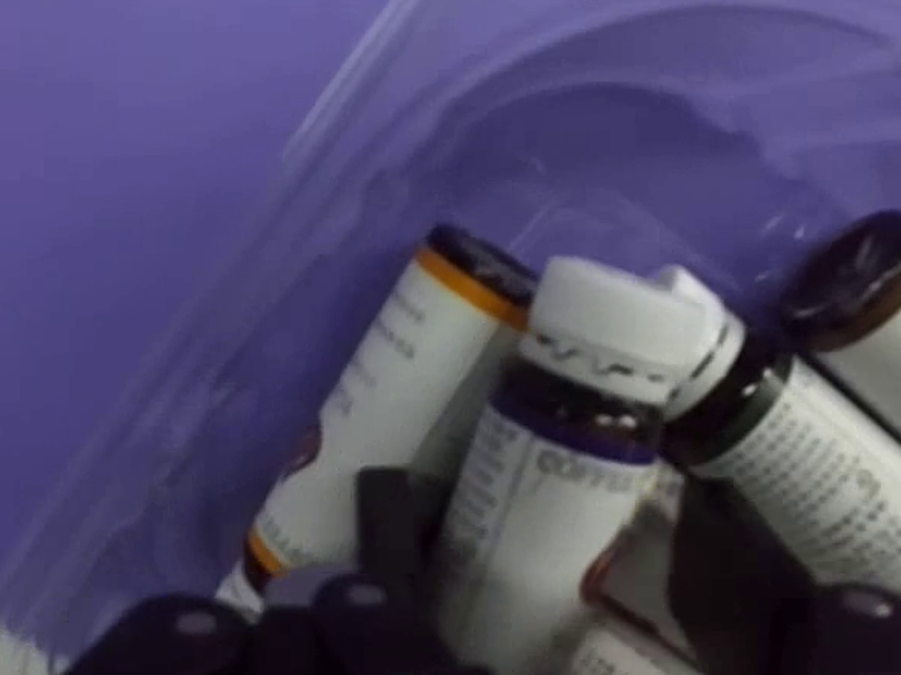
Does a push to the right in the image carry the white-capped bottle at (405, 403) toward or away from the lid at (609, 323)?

toward

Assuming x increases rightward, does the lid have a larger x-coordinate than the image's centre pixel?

yes

